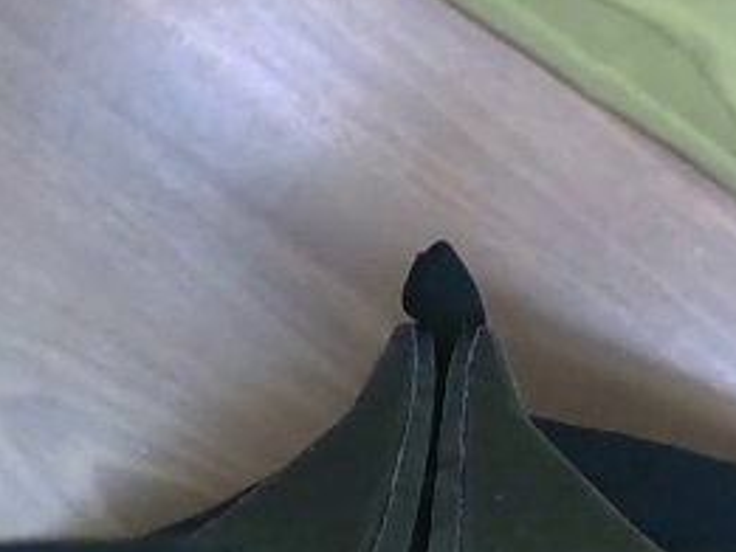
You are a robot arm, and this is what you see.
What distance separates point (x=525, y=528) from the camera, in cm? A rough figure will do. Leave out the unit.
8

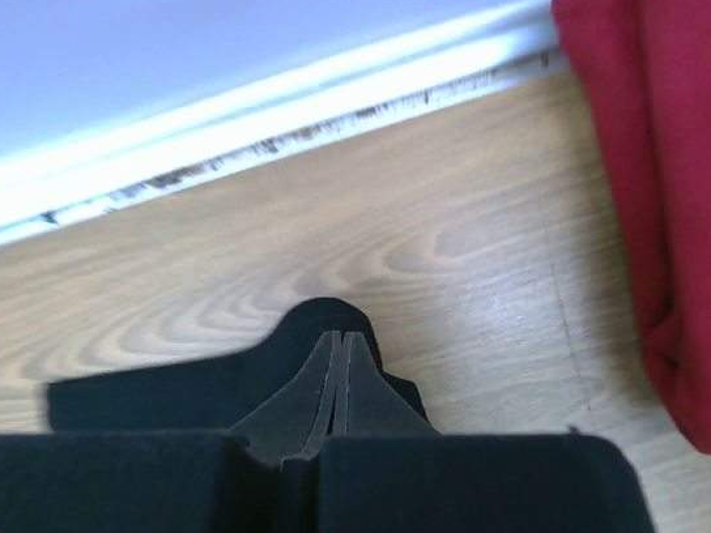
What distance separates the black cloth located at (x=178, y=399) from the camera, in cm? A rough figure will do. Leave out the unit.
23

